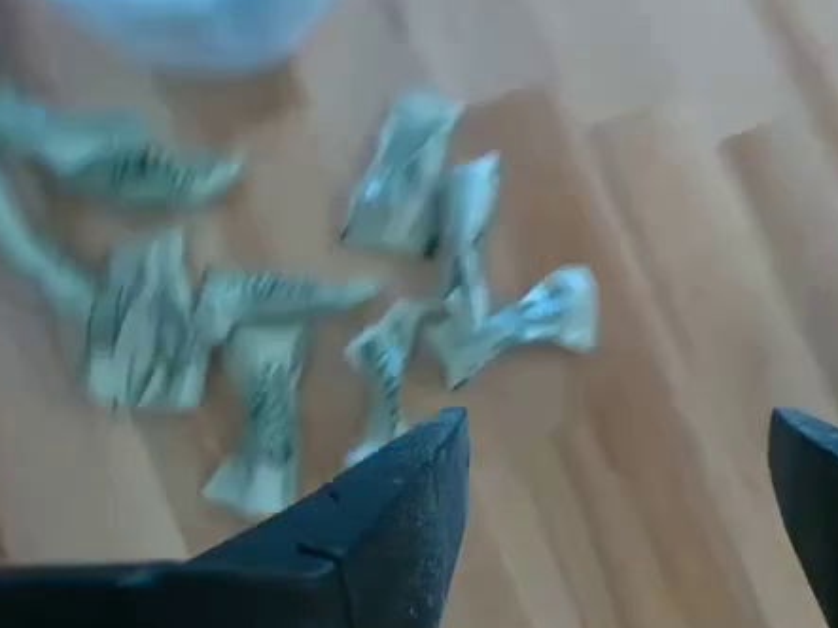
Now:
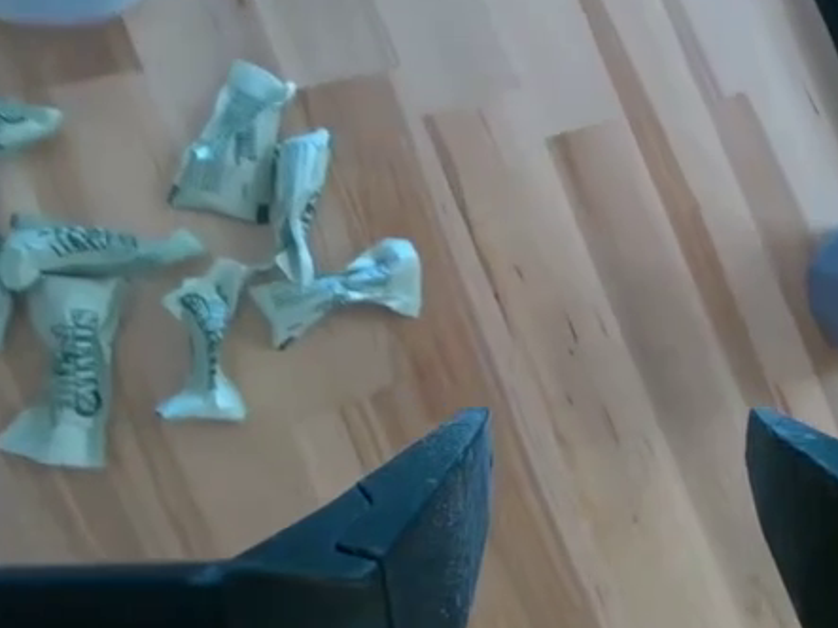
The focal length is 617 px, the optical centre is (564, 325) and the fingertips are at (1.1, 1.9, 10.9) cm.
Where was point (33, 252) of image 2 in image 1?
[225, 305]
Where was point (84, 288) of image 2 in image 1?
[271, 338]
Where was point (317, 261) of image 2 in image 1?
[489, 298]
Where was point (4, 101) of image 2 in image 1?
[192, 153]
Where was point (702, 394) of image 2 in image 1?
out of view
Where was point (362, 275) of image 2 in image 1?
[535, 310]
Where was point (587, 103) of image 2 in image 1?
[761, 98]
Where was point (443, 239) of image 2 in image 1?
[616, 264]
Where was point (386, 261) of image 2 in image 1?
[560, 293]
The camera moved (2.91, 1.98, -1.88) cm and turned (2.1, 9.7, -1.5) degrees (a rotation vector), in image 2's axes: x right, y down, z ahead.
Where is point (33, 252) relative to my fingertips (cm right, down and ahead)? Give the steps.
Match in image 1: (225, 305)
Lens distortion: small
Corrected for the turn = (225, 305) rotated by (-2.1, -9.7, 1.5) degrees = (74, 315)
Shift in y = 315 - 252 = 63 px
Pixels from centre = 315 - 325 = -10 px
Depth = (focal length * move down - pixels from centre * move ahead) / shift = (617 * 1.98 - (-10) * (-1.88)) / 63 = (1221.66 - 18.8) / 63 = 1202.86 / 63 = 19.1 cm
Right of the camera: about -16.7 cm
Down from the camera: about -2.3 cm
Offset = (right, down, depth) - fingertips = (-16.7, -2.3, 19.1) - (1.1, 1.9, 10.9) = (-17.8, -4.2, 8.2) cm
Is that point where the fingertips would close? no
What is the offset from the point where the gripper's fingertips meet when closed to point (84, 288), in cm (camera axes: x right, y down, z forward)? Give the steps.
Match in image 1: (271, 338)
Lens distortion: small
Corrected for the turn = (271, 338) rotated by (-2.1, -9.7, 1.5) degrees = (129, 353)
Shift in y = 353 - 288 = 65 px
Pixels from centre = 353 - 325 = 28 px
Depth = (focal length * move down - pixels from centre * move ahead) / shift = (617 * 1.98 - 28 * (-1.88)) / 65 = (1221.66 - (-52.64)) / 65 = 1274.3 / 65 = 19.6 cm
Right of the camera: about -15.5 cm
Down from the camera: about -1.2 cm
Offset = (right, down, depth) - fingertips = (-15.5, -1.2, 19.6) - (1.1, 1.9, 10.9) = (-16.6, -3.1, 8.7) cm
Is that point where the fingertips would close? no
